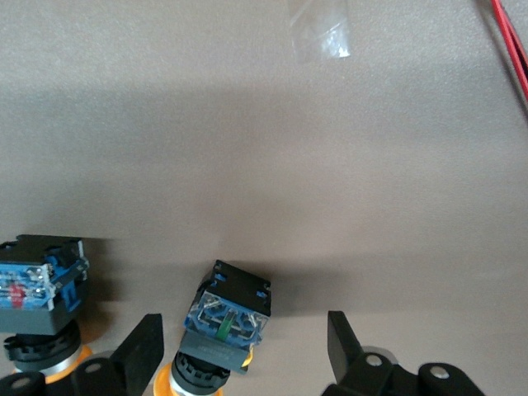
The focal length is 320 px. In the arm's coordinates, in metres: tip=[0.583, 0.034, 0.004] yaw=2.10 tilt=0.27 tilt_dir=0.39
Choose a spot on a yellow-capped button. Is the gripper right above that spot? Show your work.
Yellow-capped button: at (225, 318)
Going straight down, the gripper lands at: (246, 322)
Offset right in the picture ~ -0.007 m
Offset up in the picture ~ 0.019 m
Picture right, in the arm's axes = (cos(yaw), sin(yaw)) = (cos(2.10), sin(2.10)) = (-0.505, 0.863)
Picture up, in the arm's axes = (-sin(yaw), cos(yaw)) = (-0.863, -0.505)
Move = offset right * picture right + offset up * picture up = -0.007 * (-0.505, 0.863) + 0.019 * (-0.863, -0.505) = (-0.013, -0.016) m
New position = tip + move = (0.583, 0.034) + (-0.013, -0.016) = (0.570, 0.018) m
Length of the move = sqrt((-0.013)**2 + (-0.016)**2) = 0.021 m
Lined up (within 0.02 m)? 0.021 >= 0.02, so no
